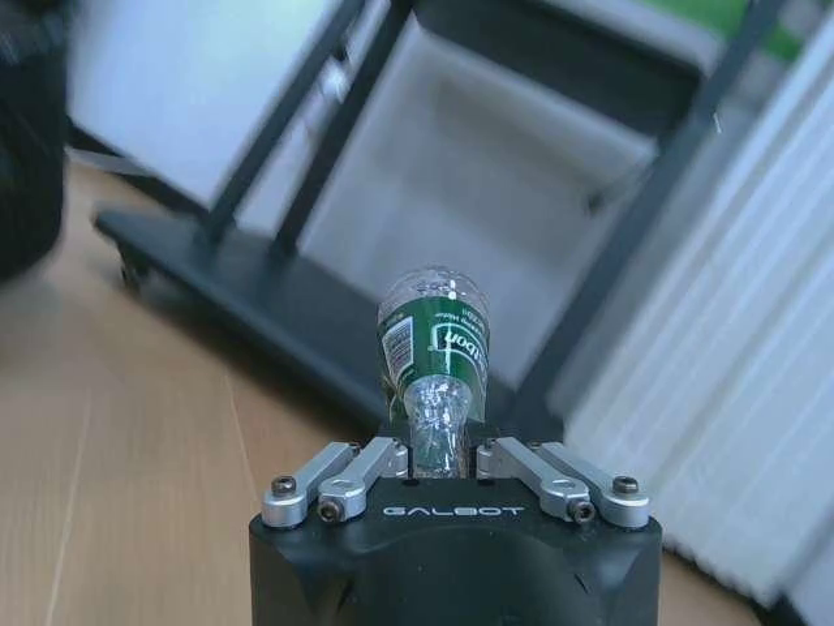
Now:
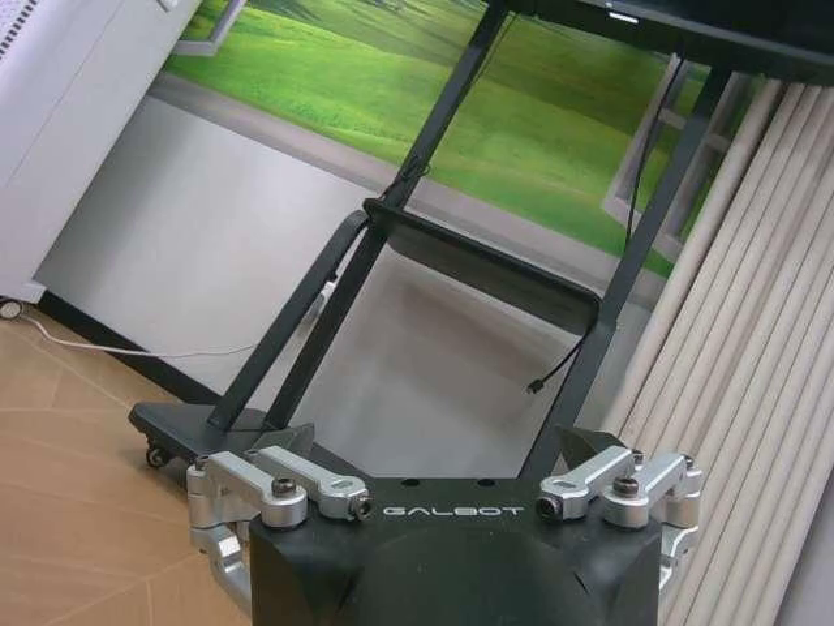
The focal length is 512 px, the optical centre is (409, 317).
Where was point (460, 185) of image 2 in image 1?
out of view
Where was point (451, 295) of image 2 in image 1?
[494, 94]
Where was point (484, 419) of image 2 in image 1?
[526, 249]
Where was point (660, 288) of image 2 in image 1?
[775, 81]
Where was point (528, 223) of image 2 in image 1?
out of view
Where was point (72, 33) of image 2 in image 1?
out of view
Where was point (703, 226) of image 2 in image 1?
out of view
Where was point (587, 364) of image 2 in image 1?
[670, 167]
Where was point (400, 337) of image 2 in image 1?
[430, 149]
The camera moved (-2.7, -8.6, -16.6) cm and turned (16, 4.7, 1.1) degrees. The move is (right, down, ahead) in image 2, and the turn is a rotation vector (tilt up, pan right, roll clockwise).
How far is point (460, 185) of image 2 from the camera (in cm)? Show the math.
In image 1: out of view, so can't triangulate
Depth by eye: about 124.6 cm
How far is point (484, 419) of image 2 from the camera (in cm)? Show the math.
In image 1: (526, 249)
Lens distortion: small
With the camera's turn undone = (526, 249) rotated by (-16, -4.7, -1.1) degrees = (482, 391)
Disparity in y = 391 - 419 = -28 px
Pixels from centre = 391 - 317 = 74 px
Depth = (focal length * move down - pixels from centre * move ahead) / disparity = (512 * (-8.6) - 74 * (-16.6)) / (-28) = (-4403.2 - (-1228.4)) / (-28) = -3174.8 / (-28) = 113.4 cm
